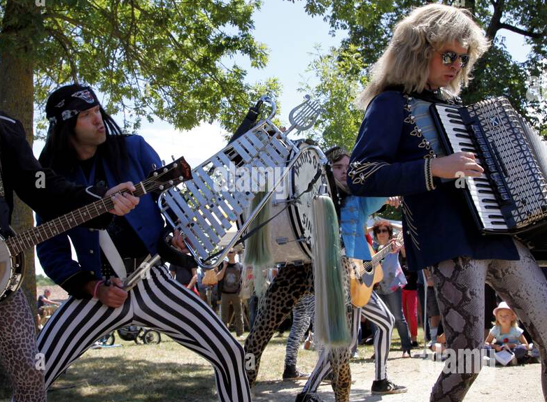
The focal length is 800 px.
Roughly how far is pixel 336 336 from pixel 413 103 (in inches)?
82.8

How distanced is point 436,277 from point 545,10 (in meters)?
25.2

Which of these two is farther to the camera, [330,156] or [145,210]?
[330,156]

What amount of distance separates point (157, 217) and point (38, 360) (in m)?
1.04

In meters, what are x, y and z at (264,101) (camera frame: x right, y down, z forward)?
(-0.06, -0.60, 4.82)

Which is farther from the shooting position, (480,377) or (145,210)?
(480,377)

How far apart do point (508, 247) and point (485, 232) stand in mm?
263

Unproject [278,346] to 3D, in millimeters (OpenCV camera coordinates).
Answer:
(90, 2554, 14049)

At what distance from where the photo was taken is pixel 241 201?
4329 mm

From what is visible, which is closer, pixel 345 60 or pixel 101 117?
pixel 101 117

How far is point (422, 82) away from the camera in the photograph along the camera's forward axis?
397cm

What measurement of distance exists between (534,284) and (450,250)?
0.50 m

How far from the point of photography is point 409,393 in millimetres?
7653

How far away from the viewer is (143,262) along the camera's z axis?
171 inches

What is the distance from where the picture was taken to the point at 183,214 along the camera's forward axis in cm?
423

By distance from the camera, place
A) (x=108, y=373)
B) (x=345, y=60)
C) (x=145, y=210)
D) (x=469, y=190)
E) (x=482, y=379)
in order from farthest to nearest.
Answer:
(x=345, y=60) > (x=108, y=373) > (x=482, y=379) > (x=145, y=210) > (x=469, y=190)

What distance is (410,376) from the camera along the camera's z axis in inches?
356

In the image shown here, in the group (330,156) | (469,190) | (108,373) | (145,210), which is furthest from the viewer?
(108,373)

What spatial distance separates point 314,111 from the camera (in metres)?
5.76

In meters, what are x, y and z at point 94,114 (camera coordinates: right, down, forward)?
(-0.99, -0.48, 4.42)

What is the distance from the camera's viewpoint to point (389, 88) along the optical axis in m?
4.07

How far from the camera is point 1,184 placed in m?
3.77

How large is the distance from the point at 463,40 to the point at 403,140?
0.56 meters
